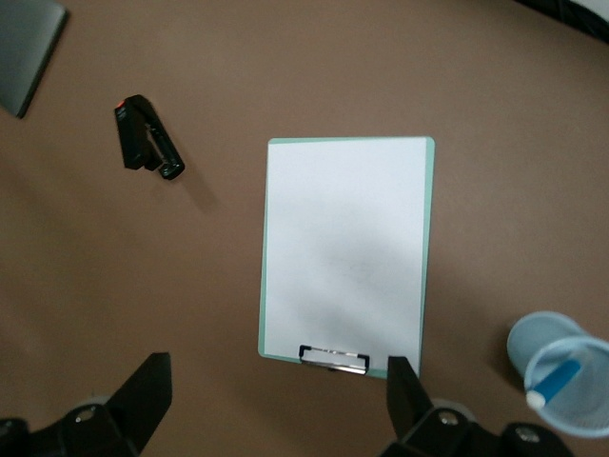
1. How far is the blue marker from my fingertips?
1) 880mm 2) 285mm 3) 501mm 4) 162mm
2)
